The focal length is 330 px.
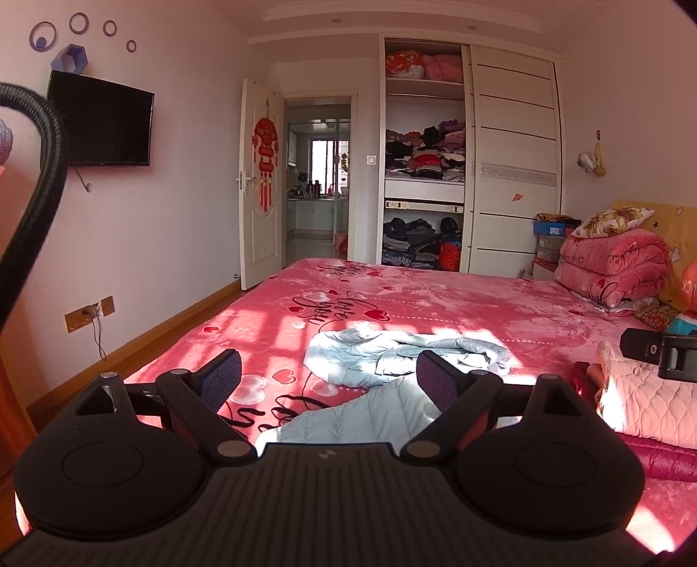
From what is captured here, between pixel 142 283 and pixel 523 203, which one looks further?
pixel 523 203

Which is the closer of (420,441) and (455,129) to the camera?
(420,441)

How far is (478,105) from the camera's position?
6.031 ft

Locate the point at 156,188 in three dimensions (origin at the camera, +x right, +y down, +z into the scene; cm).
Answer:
(-89.4, -47.3, 145.1)

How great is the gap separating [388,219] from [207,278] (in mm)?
1279

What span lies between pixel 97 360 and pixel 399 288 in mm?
1335

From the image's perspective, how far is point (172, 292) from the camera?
1687 mm

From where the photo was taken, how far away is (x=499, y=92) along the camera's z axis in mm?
1778

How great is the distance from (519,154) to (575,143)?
50.1 centimetres

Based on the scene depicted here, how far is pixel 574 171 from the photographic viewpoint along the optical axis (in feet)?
5.733

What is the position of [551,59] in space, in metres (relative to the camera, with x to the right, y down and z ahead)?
(1.618, -1.647, 1.597)

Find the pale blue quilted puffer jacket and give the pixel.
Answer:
[375, 406]

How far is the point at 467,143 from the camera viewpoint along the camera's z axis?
1958 millimetres

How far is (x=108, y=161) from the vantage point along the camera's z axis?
1054 mm

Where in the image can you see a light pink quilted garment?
(645, 406)

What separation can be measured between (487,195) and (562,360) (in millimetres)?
1841

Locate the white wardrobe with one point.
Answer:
[514, 144]

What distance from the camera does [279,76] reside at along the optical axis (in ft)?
7.873

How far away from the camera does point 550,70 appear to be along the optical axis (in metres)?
1.625

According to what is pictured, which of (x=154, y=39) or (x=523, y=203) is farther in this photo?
(x=523, y=203)
